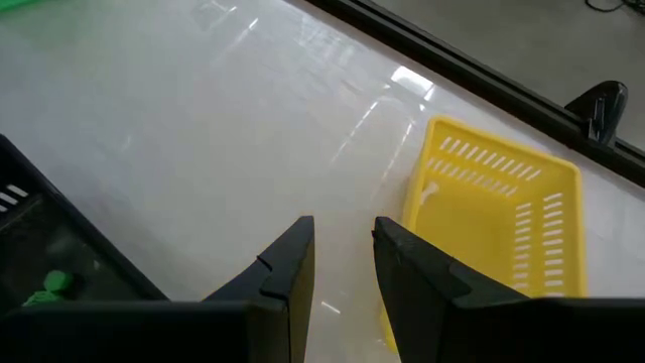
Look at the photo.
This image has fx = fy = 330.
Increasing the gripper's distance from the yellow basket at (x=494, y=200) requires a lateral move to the left.
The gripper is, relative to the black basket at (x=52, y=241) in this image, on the right.
